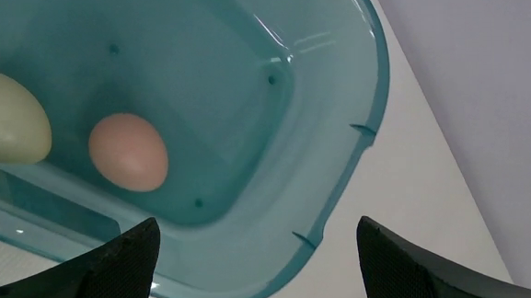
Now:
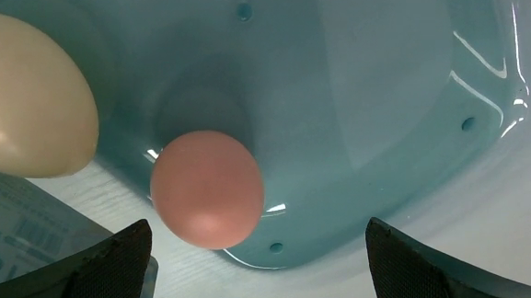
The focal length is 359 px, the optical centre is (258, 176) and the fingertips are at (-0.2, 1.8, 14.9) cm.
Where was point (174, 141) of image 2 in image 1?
[98, 123]
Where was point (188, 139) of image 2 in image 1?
[109, 119]
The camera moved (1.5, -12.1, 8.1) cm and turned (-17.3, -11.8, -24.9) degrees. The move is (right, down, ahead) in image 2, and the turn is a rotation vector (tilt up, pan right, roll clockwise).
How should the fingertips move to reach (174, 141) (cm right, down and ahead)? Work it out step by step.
In image 1: (98, 123)
Lens distortion: small
Without the rotation = (98, 123) rotated by (17.3, 11.8, 24.9) degrees = (227, -39)
Shift in y = -39 − 141 = -180 px
Pixels from centre = -39 − 176 = -215 px
Depth = (focal length × move down − pixels from centre × move ahead) ÷ shift = (359 × (-12.1) − (-215) × 8.1) ÷ (-180) = (-4343.9 − (-1741.5)) ÷ (-180) = -2602.4 ÷ (-180) = 14.5 cm
Right of the camera = (x − centre x) × depth ÷ focal length = (174 − 258) × 14.5 ÷ 359 = -3.4 cm
Down from the camera = (y − centre y) × depth ÷ focal length = (141 − 176) × 14.5 ÷ 359 = -1.4 cm
From the fingertips = (right, down, depth) − fingertips = (-3.4, -1.4, 14.5) − (-0.2, 1.8, 14.9) = (-3.2, -3.2, -0.4) cm
Between the fingers? no
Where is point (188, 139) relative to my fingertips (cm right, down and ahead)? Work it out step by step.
In image 1: (109, 119)
Lens distortion: small
Without the rotation = (109, 119) rotated by (17.3, 11.8, 24.9) degrees = (239, -40)
Shift in y = -40 − 139 = -179 px
Pixels from centre = -40 − 176 = -216 px
Depth = (focal length × move down − pixels from centre × move ahead) ÷ shift = (359 × (-12.1) − (-216) × 8.1) ÷ (-179) = (-4343.9 − (-1749.6)) ÷ (-179) = -2594.3 ÷ (-179) = 14.5 cm
Right of the camera = (x − centre x) × depth ÷ focal length = (188 − 258) × 14.5 ÷ 359 = -2.8 cm
Down from the camera = (y − centre y) × depth ÷ focal length = (139 − 176) × 14.5 ÷ 359 = -1.5 cm
From the fingertips = (right, down, depth) − fingertips = (-2.8, -1.5, 14.5) − (-0.2, 1.8, 14.9) = (-2.6, -3.3, -0.4) cm
Between the fingers? no
